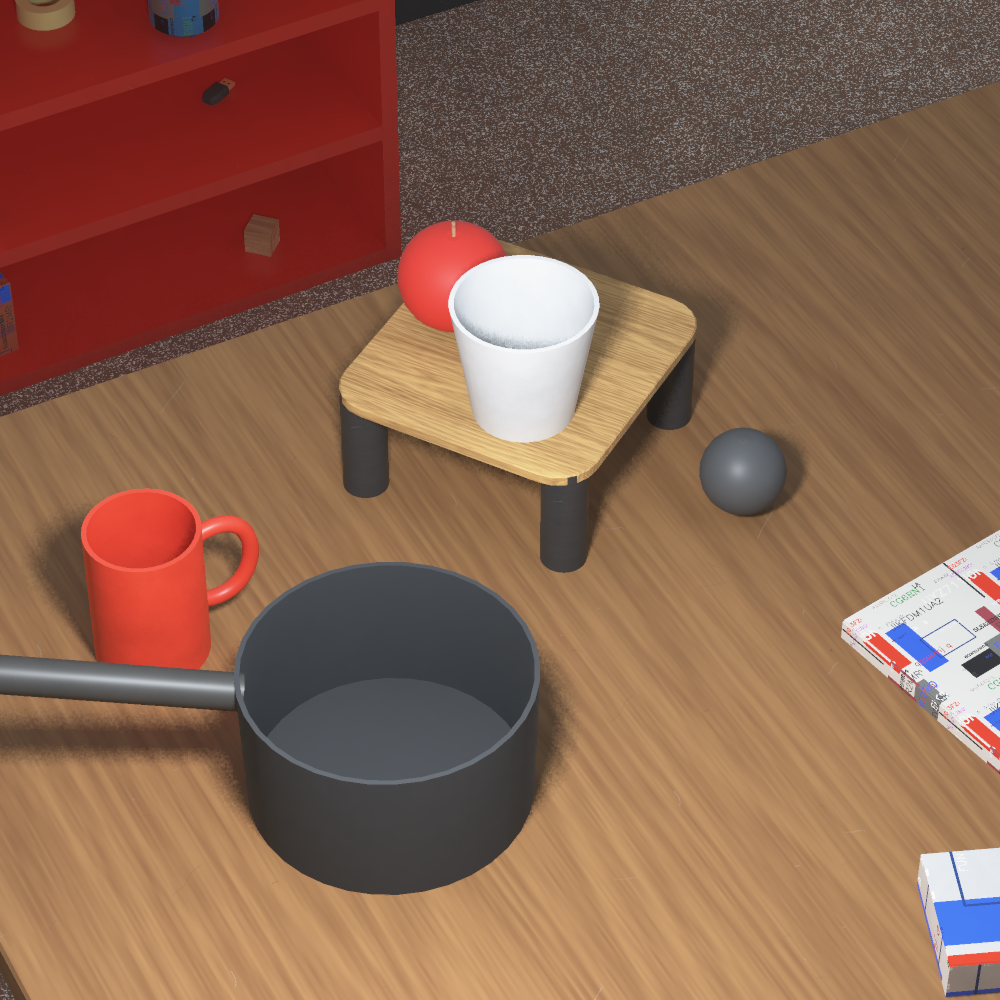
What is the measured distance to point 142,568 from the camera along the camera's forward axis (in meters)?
1.923

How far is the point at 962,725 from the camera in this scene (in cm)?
194.8

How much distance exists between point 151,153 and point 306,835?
140.0 cm

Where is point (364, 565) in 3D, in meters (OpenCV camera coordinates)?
(-0.077, 0.037, 1.927)

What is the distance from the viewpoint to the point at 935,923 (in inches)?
72.19

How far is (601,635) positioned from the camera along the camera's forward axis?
201.9 centimetres

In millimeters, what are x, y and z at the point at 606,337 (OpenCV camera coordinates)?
(66, -101, 2092)

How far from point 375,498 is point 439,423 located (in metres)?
0.093

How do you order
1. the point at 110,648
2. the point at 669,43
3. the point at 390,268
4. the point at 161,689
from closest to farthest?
1. the point at 161,689
2. the point at 110,648
3. the point at 390,268
4. the point at 669,43

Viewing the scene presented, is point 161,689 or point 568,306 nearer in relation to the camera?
point 161,689

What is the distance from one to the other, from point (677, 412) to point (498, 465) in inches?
6.79

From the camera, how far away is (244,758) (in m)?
1.884

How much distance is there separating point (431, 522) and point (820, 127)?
145.7cm

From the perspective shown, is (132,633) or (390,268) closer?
(132,633)

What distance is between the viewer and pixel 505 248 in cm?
215.5

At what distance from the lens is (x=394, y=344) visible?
6.849 feet

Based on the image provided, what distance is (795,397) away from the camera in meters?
2.173
